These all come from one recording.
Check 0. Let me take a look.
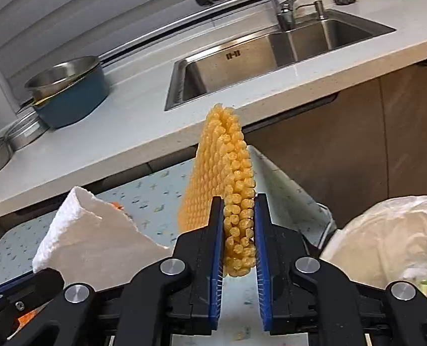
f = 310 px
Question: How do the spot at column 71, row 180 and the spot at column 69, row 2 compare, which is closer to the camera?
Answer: The spot at column 71, row 180.

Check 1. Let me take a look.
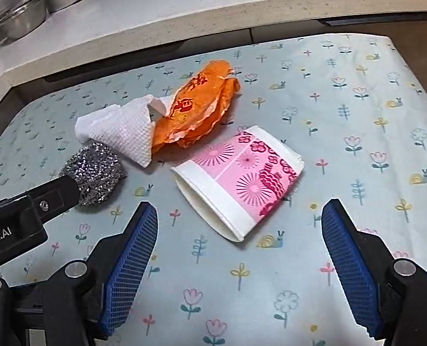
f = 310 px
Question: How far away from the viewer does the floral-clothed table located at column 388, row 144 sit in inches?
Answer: 9.9 inches.

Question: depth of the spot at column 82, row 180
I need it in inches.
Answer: 10.7 inches.

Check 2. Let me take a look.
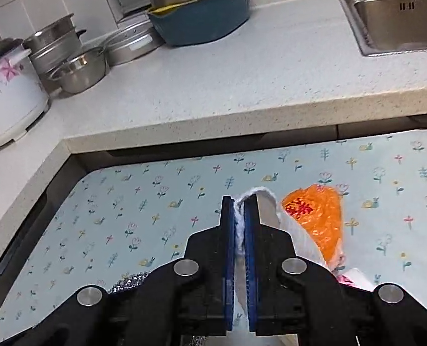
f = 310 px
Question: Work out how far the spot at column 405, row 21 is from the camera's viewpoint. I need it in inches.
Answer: 25.1 inches.

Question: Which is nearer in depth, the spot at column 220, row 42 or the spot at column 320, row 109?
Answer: The spot at column 320, row 109.

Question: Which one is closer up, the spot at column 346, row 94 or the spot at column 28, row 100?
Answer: The spot at column 346, row 94.

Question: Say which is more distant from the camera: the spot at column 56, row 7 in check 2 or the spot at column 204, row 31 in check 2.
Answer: The spot at column 56, row 7 in check 2.

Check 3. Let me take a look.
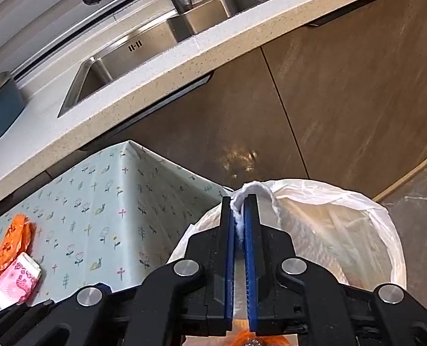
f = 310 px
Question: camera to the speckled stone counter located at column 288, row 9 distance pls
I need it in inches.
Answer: 19.6 inches.

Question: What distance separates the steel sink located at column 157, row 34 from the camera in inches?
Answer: 36.1 inches.

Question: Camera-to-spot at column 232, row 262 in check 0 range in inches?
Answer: 4.6 inches.

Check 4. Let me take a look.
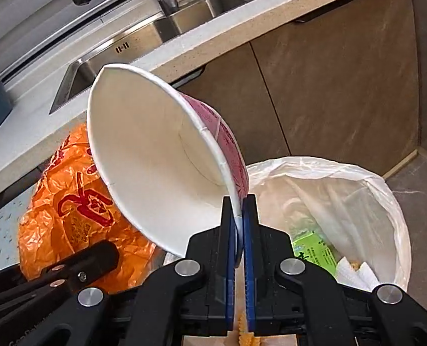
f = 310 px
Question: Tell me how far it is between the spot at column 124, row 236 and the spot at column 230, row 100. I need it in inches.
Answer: 19.3 inches.

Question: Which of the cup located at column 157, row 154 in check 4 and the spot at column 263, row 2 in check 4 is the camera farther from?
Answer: The spot at column 263, row 2 in check 4.

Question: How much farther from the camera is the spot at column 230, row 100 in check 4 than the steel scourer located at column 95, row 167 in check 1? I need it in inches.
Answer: 13.7 inches.

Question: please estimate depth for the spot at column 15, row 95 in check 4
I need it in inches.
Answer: 37.6 inches.

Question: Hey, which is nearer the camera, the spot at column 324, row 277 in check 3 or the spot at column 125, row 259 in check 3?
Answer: The spot at column 324, row 277 in check 3.

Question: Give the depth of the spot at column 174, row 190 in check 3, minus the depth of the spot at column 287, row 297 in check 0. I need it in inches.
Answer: 20.5 inches.

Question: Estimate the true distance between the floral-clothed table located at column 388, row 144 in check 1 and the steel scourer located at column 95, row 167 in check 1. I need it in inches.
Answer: 10.7 inches.

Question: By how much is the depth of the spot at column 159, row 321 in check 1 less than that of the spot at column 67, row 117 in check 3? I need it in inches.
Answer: 14.9 inches.

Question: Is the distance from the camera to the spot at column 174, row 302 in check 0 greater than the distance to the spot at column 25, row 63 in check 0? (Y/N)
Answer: N.

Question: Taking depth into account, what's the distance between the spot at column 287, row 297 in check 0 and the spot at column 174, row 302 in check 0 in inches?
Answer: 1.1 inches.

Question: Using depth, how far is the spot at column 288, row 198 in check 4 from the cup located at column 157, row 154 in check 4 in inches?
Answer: 10.6 inches.

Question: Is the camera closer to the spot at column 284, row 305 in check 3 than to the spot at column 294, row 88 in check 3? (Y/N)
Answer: Y.

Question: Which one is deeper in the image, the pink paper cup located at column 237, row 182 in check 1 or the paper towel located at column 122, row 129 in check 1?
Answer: The paper towel.

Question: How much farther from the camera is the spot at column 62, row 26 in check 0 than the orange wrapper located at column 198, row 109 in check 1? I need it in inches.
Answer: 26.4 inches.

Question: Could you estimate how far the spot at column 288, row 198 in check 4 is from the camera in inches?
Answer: 15.0 inches.

